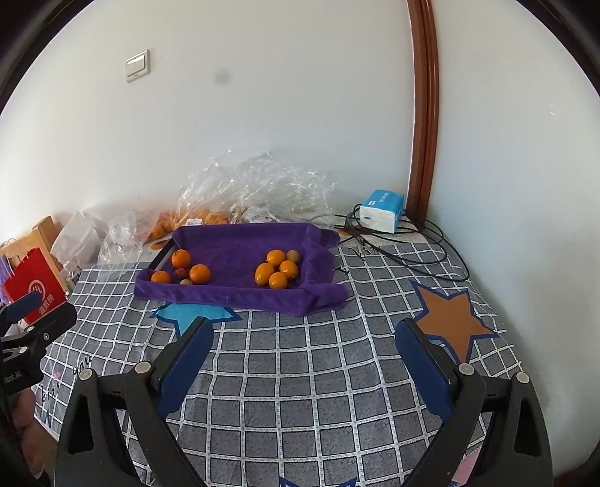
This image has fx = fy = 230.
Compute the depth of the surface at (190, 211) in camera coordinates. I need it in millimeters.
563 mm
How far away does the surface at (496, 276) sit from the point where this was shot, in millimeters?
354 mm
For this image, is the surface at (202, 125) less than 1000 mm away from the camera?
yes
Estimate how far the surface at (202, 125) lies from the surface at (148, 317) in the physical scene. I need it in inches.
19.3 in
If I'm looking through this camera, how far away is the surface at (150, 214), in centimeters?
54.1 cm
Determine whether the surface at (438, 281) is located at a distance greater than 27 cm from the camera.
yes
